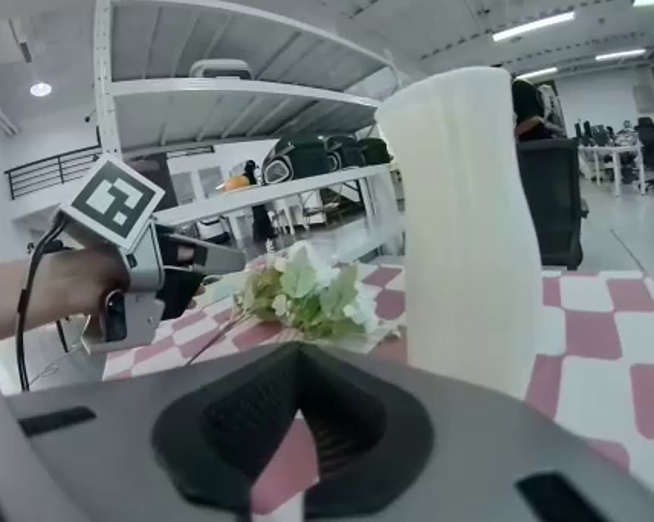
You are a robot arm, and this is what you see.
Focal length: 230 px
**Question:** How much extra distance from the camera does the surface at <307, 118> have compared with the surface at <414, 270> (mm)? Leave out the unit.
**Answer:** 1116

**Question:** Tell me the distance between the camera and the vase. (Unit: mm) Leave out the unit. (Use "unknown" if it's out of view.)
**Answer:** 103

